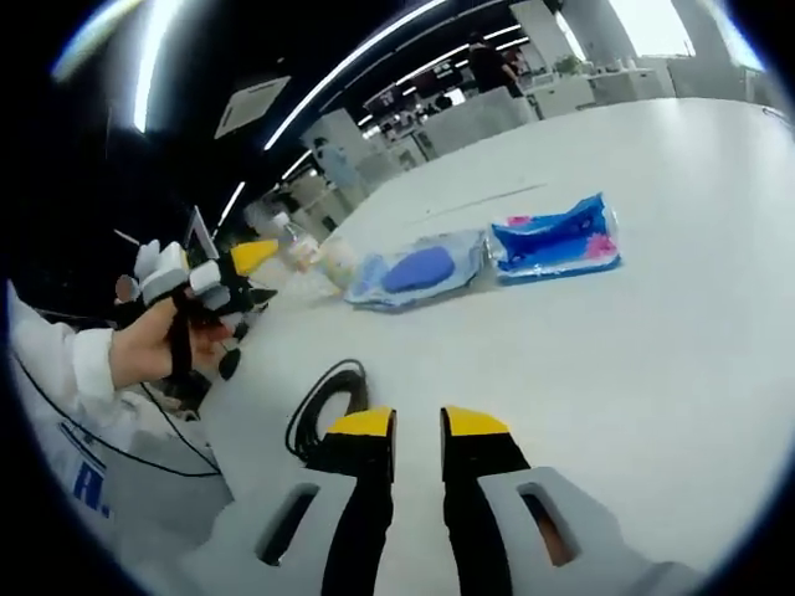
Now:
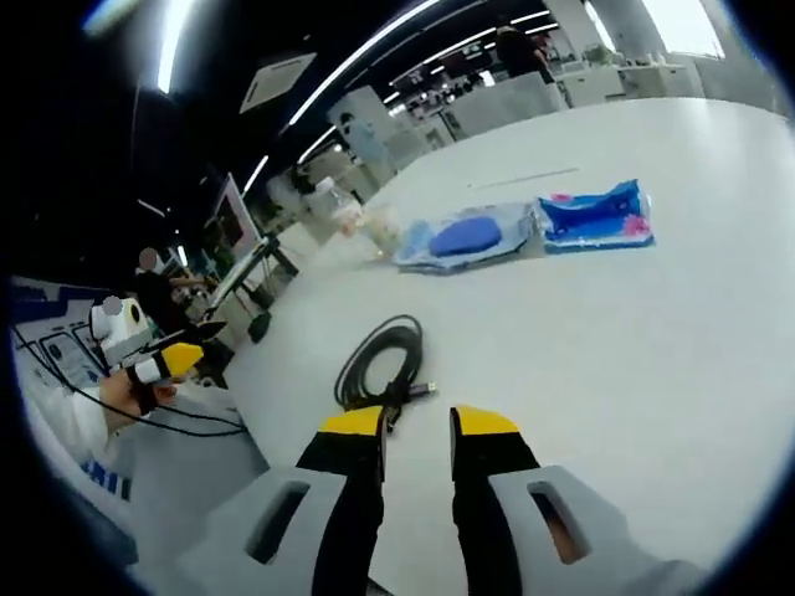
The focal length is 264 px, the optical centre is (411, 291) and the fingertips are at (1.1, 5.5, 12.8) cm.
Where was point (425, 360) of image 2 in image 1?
[370, 402]
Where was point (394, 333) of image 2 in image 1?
[341, 377]
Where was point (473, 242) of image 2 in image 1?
[425, 276]
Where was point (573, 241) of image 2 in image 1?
[528, 270]
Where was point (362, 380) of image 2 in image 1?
[314, 425]
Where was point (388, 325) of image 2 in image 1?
[336, 370]
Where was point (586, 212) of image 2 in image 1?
[544, 236]
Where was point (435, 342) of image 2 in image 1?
[380, 384]
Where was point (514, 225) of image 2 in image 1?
[466, 256]
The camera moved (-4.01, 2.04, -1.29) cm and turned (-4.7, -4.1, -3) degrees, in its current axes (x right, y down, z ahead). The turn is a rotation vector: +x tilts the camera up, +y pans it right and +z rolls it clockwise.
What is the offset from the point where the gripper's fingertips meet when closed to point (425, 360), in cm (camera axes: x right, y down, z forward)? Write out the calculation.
In image 1: (370, 402)
Lens distortion: too large to triangulate
Depth by eye ~ 24.6 cm
Right of the camera ~ 1.3 cm
Down from the camera ~ 6.6 cm
From the fingertips = (right, down, depth) - fingertips = (1.3, 6.6, 24.6) - (1.1, 5.5, 12.8) = (0.2, 1.1, 11.8) cm
Is that point where the fingertips would close? no
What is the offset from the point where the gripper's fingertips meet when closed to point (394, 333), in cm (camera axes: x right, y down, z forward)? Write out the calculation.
In image 1: (341, 377)
Lens distortion: too large to triangulate
Depth by eye ~ 28.9 cm
Right of the camera = (x - centre x) * depth / focal length = (394 - 411) * 28.9 / 264 = -1.9 cm
Down from the camera = (y - centre y) * depth / focal length = (333 - 291) * 28.9 / 264 = 4.6 cm
From the fingertips = (right, down, depth) - fingertips = (-1.9, 4.6, 28.9) - (1.1, 5.5, 12.8) = (-3.0, -0.9, 16.1) cm
Is that point where the fingertips would close? no
